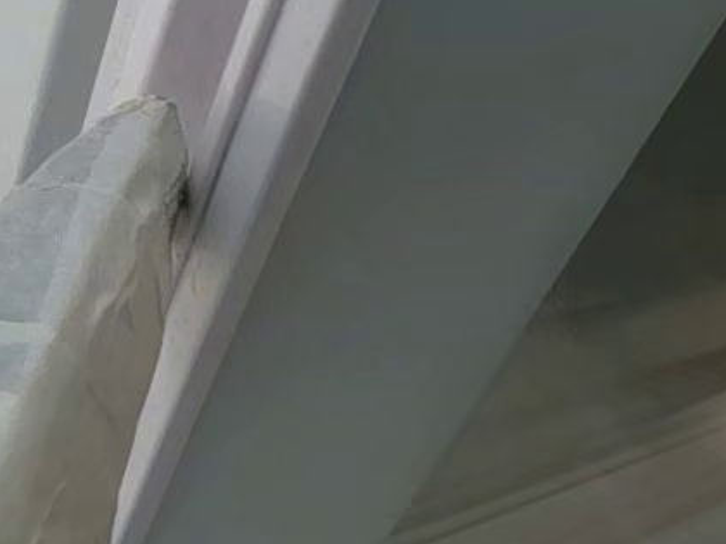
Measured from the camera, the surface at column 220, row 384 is 18.8 cm away.
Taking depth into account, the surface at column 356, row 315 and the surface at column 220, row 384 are 2.5 cm apart.
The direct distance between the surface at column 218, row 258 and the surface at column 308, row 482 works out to 6.8 cm.
